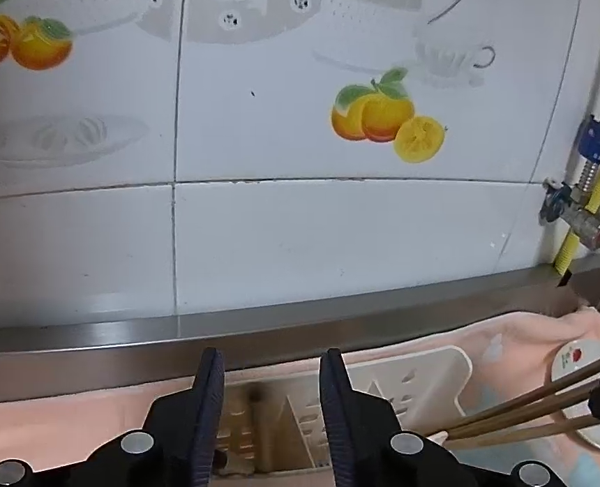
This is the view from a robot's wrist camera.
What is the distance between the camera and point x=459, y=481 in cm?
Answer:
6.9 centimeters
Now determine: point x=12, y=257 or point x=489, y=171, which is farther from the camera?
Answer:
point x=489, y=171
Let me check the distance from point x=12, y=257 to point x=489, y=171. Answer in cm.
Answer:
38.5 centimeters
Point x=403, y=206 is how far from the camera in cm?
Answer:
33.9 centimeters
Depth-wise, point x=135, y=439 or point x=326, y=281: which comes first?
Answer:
point x=135, y=439
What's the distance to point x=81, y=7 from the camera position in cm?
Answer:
18.1 centimeters
